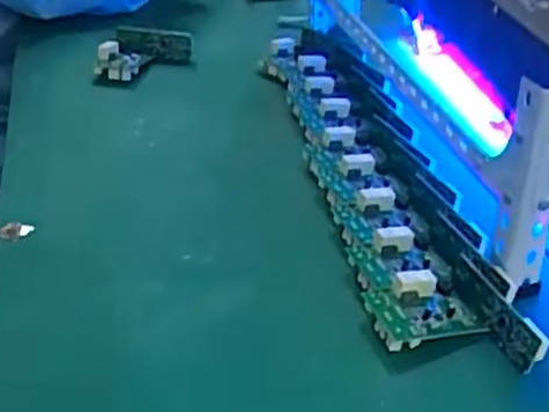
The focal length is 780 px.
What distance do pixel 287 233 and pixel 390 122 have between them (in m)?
0.175

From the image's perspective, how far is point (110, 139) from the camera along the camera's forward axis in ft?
2.758

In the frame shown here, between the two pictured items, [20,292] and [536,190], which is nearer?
[536,190]

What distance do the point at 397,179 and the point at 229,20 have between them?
1.305 feet

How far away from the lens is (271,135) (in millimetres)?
798

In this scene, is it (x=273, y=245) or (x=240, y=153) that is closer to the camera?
(x=273, y=245)

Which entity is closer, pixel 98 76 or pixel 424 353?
pixel 424 353

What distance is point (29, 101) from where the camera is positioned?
882mm

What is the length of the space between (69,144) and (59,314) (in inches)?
12.37

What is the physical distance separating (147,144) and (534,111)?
43.7 cm

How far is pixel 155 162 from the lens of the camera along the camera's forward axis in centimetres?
83.6

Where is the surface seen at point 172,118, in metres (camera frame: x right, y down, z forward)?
(-0.103, -0.088, 0.784)

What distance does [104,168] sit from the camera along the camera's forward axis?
2.806 ft

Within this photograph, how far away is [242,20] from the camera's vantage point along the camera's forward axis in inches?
38.90

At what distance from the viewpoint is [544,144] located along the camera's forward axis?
51.4cm

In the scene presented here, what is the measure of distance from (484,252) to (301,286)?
14.3 cm

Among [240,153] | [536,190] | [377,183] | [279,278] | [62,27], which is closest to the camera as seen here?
[536,190]

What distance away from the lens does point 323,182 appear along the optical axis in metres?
0.687

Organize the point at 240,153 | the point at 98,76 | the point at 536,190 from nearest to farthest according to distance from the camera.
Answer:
1. the point at 536,190
2. the point at 240,153
3. the point at 98,76

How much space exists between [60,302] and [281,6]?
578 mm

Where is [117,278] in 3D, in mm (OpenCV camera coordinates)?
(-124, 57, 612)

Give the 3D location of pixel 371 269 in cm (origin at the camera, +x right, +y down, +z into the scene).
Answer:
(7.4, 4.8, 59.5)

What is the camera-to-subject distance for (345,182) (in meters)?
0.683
